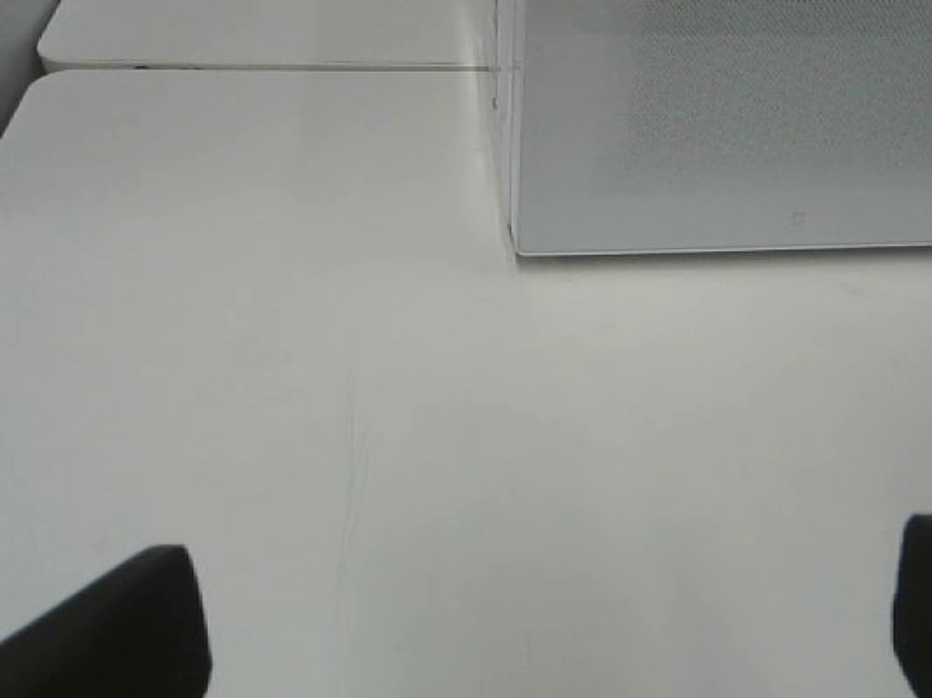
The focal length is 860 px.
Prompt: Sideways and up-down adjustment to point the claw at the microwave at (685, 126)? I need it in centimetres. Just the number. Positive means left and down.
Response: -7.6, -3.5

